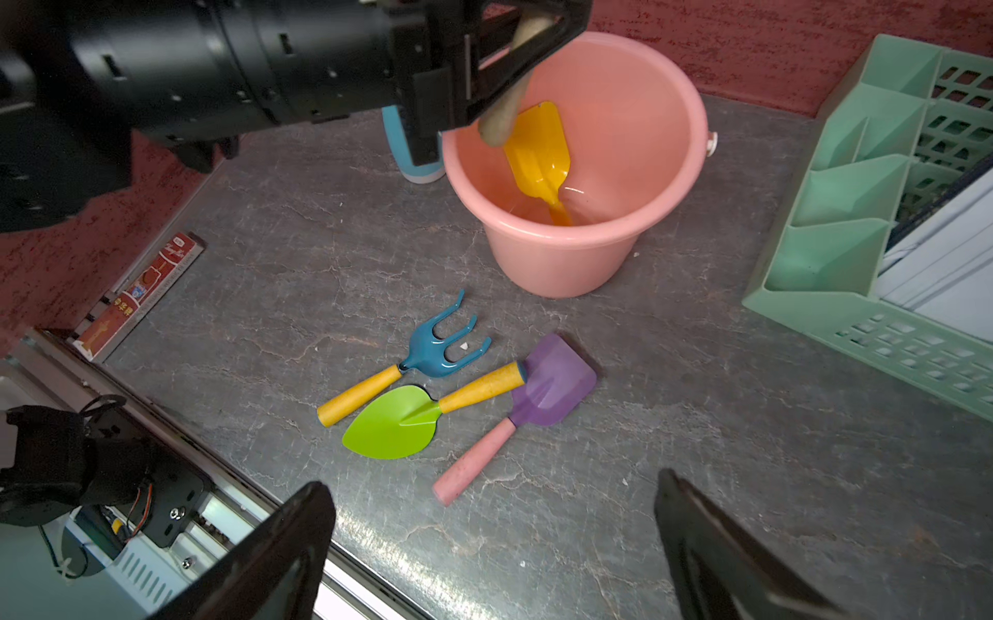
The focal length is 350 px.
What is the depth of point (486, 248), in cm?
47.0
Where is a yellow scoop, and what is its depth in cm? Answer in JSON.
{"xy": [536, 149], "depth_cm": 39.6}
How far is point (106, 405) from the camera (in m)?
0.414
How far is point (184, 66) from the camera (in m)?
0.129
